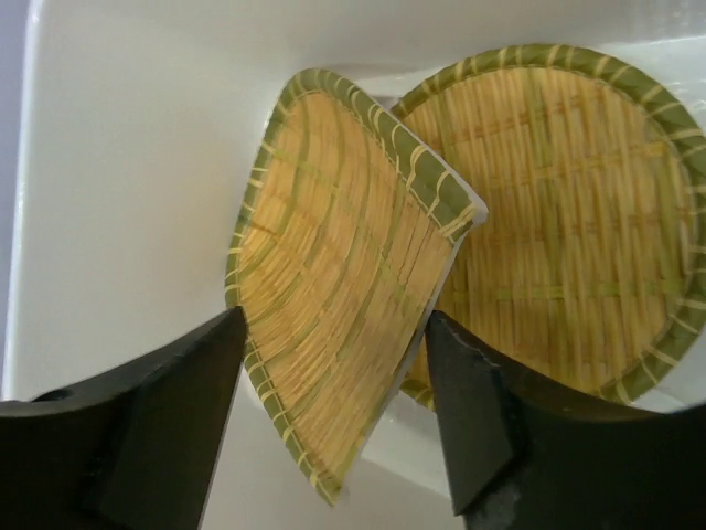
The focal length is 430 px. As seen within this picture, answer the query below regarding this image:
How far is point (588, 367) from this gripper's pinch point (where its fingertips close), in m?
0.106

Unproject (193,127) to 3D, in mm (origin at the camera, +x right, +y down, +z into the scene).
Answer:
(-101, -91, 271)

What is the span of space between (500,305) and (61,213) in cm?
23.7

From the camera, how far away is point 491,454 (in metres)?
0.080

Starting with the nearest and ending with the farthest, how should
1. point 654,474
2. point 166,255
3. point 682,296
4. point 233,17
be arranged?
point 654,474, point 682,296, point 233,17, point 166,255

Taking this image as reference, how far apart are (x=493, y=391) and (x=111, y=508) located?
69 millimetres

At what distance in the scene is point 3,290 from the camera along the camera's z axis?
8.84 inches

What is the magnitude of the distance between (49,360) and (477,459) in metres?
0.246

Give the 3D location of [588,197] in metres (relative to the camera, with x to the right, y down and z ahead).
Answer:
(0.100, -0.032, 0.182)

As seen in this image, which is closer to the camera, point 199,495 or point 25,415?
point 25,415

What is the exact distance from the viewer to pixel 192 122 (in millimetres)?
270

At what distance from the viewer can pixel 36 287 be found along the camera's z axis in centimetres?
23.4

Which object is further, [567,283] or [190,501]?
[567,283]

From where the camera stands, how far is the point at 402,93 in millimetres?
252

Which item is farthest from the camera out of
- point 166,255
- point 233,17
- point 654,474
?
point 166,255

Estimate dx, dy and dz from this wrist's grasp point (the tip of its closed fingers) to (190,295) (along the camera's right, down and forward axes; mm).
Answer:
(-106, 0, 147)

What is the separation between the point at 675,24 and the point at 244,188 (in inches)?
9.86

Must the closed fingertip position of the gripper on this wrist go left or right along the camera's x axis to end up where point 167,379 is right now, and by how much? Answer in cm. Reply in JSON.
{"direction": "left", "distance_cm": 3.2}

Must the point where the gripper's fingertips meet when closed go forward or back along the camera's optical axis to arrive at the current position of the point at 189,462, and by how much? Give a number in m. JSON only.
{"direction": "back", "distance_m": 0.050}

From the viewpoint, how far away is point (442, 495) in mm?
245

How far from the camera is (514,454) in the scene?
0.222ft

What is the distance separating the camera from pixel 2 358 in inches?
9.05

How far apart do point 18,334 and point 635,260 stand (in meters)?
0.301

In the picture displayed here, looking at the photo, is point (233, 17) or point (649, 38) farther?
point (233, 17)

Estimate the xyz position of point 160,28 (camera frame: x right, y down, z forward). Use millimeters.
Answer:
(-107, -135, 237)

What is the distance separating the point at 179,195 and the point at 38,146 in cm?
7.8

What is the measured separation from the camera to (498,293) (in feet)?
0.673
